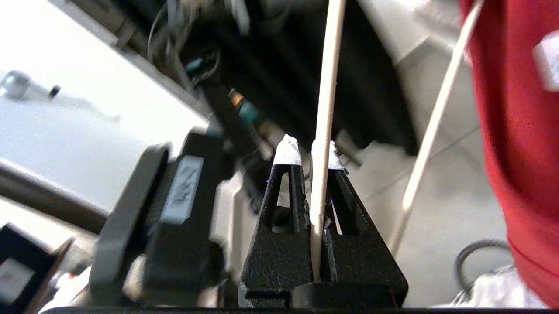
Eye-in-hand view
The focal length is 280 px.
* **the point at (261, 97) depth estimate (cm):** 60.4
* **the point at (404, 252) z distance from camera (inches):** 38.7
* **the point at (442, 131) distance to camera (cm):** 113.9
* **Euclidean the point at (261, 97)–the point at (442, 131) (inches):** 34.6
